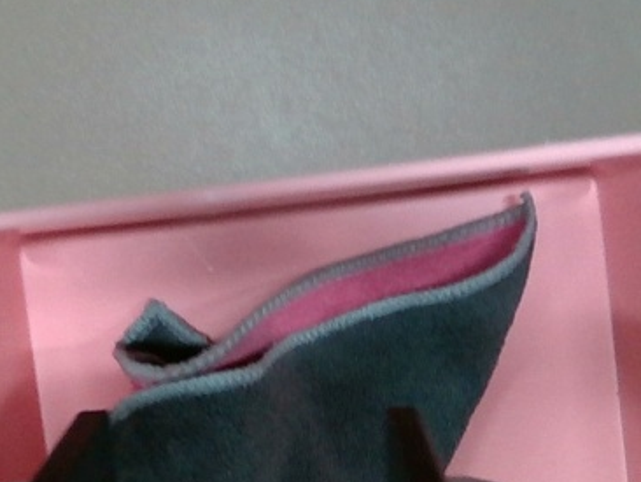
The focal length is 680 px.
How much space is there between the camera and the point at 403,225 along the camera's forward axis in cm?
25.6

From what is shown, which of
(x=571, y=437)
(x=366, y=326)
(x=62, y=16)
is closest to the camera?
(x=366, y=326)

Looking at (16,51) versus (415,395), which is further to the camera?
(16,51)

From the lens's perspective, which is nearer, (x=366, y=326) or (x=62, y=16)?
(x=366, y=326)

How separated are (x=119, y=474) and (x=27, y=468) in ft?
0.27

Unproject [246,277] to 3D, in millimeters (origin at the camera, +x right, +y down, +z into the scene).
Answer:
(-28, 13, 256)

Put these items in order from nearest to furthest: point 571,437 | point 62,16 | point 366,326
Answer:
point 366,326 < point 62,16 < point 571,437

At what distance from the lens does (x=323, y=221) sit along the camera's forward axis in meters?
0.26

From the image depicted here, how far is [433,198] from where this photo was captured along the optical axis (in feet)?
0.84

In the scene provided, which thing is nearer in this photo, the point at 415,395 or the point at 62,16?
the point at 415,395

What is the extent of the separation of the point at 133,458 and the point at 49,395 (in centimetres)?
8.9

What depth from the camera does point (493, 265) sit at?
24.4 cm

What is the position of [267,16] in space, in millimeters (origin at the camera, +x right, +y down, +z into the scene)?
(-20, -84, 247)

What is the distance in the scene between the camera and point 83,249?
254mm

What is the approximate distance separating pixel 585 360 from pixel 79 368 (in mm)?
192

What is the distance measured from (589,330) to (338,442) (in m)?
0.11

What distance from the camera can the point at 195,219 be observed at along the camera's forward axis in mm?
254

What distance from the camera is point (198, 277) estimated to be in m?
0.26

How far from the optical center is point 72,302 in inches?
10.06

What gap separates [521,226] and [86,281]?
0.16 meters

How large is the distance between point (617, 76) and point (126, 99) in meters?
0.18

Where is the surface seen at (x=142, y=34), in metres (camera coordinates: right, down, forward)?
(-0.067, -0.077, 0.246)

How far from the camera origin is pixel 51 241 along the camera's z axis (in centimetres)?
25.3
